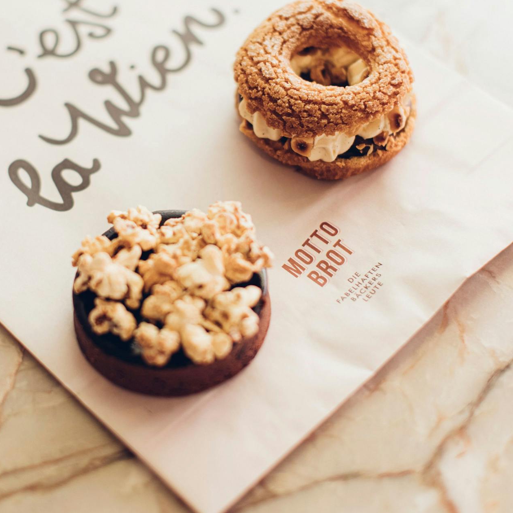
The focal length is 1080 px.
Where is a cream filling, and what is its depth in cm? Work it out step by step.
Pixel: (328, 141)
Opposite edges: (255, 133), (402, 129)
Apparent size = √((402 - 255)² + (133 - 129)²) = 147 px
Actual size ≈ 6.8 cm
Distance = focal length · actual size / apparent size = 1080 · 6.8 / 147 = 50.0 cm
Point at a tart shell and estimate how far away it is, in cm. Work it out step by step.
Pixel: (173, 370)
Opposite edges: (82, 352), (262, 344)
Apparent size = √((262 - 82)² + (352 - 344)²) = 180 px
Actual size ≈ 7.4 cm
Distance = focal length · actual size / apparent size = 1080 · 7.4 / 180 = 44.4 cm
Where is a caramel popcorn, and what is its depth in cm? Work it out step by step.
Pixel: (175, 281)
Opposite edges: (75, 283), (269, 263)
Apparent size = √((269 - 75)² + (283 - 263)²) = 195 px
Actual size ≈ 7.9 cm
Distance = focal length · actual size / apparent size = 1080 · 7.9 / 195 = 43.8 cm
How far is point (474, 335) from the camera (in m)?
0.48
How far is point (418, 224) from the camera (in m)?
0.50
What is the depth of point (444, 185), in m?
0.51
